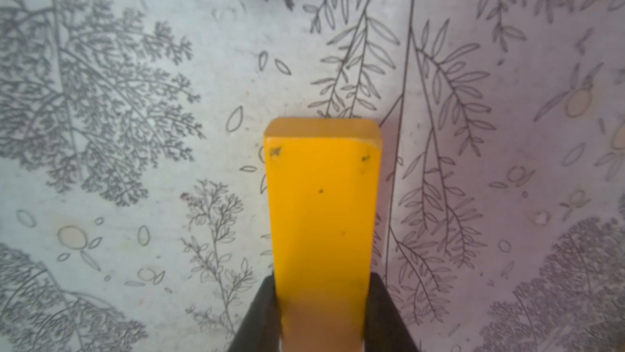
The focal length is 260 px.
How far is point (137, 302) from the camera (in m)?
0.10
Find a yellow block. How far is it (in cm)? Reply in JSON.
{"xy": [327, 285], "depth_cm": 7.9}
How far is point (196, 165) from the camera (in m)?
0.08
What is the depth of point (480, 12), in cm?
6.9
